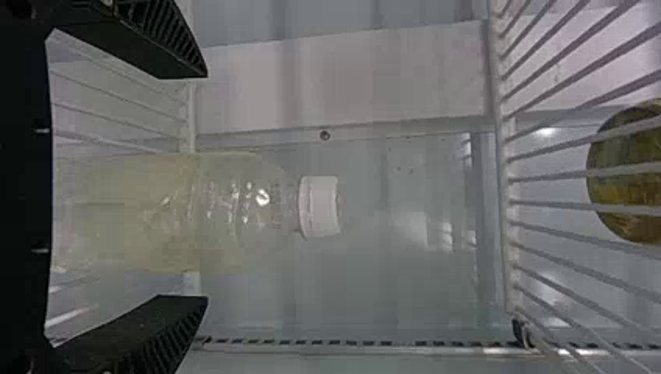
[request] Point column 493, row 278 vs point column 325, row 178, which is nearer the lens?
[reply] The nearer one is point column 325, row 178.
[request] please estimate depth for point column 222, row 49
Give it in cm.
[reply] That's 32.1 centimeters.
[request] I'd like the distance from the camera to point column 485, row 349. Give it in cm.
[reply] It's roughly 25.4 centimeters from the lens.
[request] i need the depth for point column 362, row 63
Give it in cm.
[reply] I'd say 30.3 centimeters.
